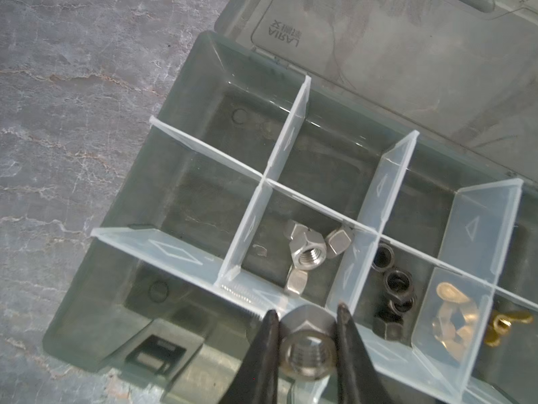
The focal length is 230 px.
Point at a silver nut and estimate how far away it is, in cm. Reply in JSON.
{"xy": [308, 248], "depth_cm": 14.9}
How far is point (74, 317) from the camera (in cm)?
13.5
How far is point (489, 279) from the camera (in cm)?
13.6
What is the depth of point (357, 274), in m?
0.135
